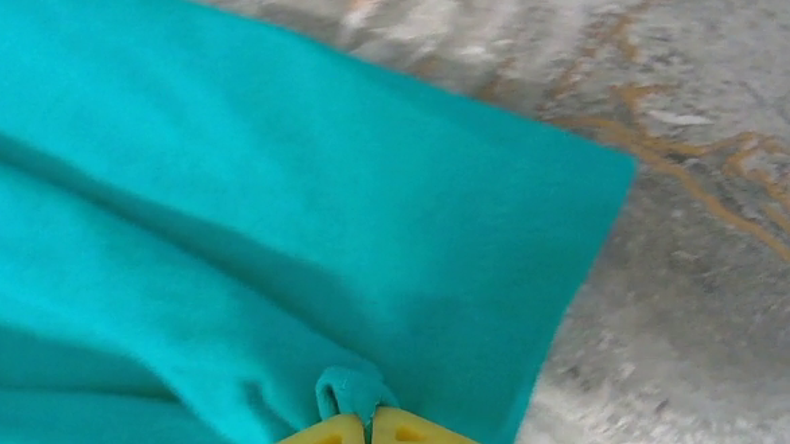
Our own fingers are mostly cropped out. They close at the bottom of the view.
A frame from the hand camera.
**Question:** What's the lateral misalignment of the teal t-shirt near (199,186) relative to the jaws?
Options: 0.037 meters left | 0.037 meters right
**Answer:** 0.037 meters left

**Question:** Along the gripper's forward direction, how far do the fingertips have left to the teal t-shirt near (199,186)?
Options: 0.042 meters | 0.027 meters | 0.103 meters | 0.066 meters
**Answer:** 0.042 meters

